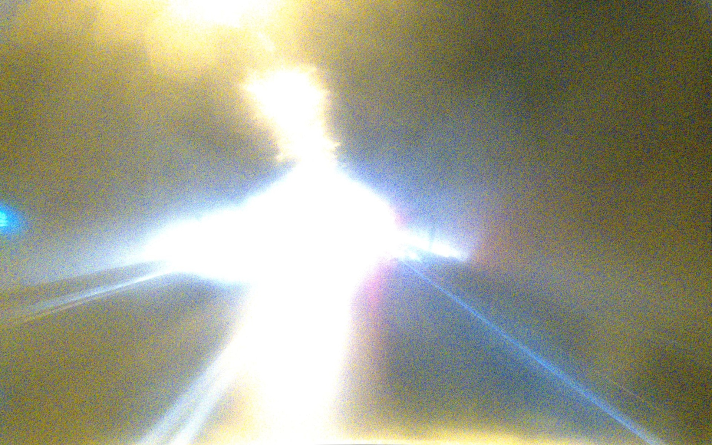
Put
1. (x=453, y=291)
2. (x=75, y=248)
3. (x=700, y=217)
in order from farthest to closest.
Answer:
(x=75, y=248) > (x=453, y=291) > (x=700, y=217)

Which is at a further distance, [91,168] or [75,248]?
[91,168]

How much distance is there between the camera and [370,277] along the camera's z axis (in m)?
27.4

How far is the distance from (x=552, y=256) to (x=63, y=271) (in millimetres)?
10393

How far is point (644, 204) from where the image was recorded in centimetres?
802

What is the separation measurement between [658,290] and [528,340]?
168cm

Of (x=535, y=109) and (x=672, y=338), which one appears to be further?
(x=535, y=109)

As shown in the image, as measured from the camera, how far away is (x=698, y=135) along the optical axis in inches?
266

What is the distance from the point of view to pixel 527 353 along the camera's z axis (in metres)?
7.24

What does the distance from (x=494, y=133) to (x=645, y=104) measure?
7.11 meters

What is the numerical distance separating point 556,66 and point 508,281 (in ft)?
16.0

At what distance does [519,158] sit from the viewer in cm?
1379

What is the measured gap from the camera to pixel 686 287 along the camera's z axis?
6842 millimetres

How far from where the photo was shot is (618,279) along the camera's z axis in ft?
28.4

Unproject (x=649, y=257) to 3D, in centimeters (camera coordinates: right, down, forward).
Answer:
(366, 46, 763)

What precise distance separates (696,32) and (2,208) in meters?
11.6

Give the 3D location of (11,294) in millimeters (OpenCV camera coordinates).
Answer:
(-6557, 1357, 11209)

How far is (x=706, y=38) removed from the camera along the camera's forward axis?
250 inches

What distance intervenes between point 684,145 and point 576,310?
308cm

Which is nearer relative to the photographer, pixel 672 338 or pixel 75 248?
pixel 672 338

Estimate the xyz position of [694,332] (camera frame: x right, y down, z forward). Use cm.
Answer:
(359, 117, 647)

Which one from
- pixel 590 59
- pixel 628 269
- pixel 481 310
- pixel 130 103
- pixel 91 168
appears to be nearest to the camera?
pixel 628 269

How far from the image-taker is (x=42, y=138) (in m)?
12.6
